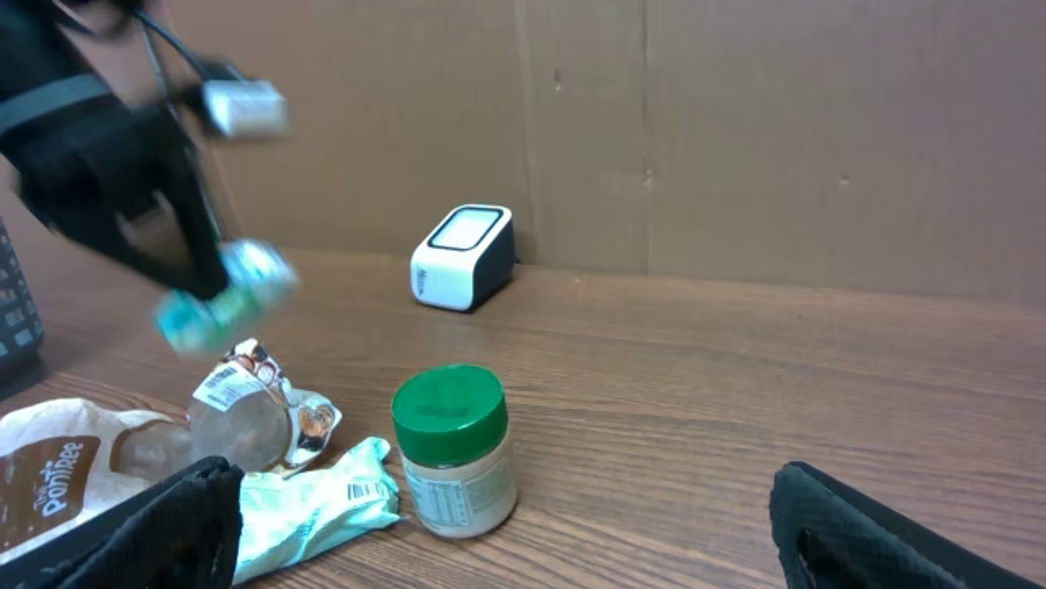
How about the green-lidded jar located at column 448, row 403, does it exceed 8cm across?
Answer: No
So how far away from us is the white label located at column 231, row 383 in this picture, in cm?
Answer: 40.9
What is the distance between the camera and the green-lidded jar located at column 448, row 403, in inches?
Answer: 11.9
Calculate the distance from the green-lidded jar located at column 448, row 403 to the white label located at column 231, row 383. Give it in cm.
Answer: 21.2
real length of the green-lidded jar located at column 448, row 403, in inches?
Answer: 4.0
